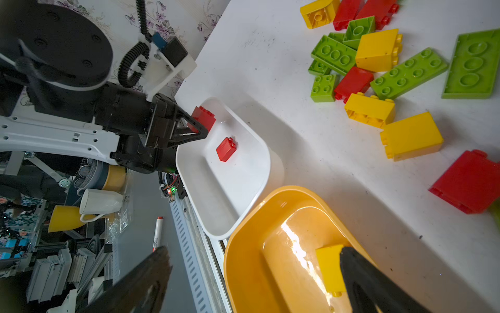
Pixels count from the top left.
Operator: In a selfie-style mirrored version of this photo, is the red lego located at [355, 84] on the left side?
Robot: Yes.
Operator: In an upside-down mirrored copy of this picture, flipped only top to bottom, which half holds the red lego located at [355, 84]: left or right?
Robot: Right.
